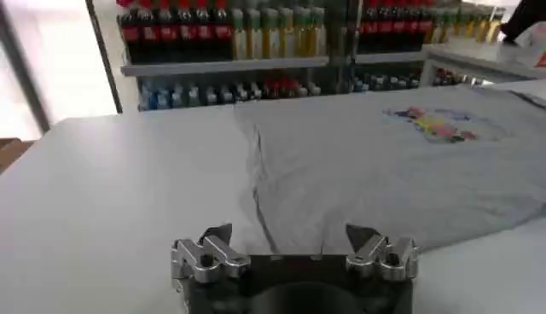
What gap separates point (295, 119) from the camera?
469 mm

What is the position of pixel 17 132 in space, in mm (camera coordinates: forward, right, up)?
(1706, -1565, 171)

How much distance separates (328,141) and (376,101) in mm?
207

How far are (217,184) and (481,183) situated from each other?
29.2 cm

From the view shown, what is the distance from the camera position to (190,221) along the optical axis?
0.258m

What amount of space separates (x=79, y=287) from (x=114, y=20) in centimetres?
122.0

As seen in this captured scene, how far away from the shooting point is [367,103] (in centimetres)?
53.8

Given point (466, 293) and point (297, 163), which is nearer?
point (466, 293)

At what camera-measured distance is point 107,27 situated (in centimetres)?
112.9

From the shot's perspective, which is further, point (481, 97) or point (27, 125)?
point (27, 125)

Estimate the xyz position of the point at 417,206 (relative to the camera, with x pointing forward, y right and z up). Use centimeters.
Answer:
(27.6, 14.2, -4.5)

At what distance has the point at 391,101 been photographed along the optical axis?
0.549m

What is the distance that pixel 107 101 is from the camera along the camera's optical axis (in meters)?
1.735

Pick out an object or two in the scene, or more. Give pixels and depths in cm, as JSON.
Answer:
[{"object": "shirt", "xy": [384, 161], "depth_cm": 35.0}]

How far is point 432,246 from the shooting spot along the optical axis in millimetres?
231

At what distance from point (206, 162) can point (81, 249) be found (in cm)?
15.9

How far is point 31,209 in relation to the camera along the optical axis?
0.271m

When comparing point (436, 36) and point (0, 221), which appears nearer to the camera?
point (0, 221)
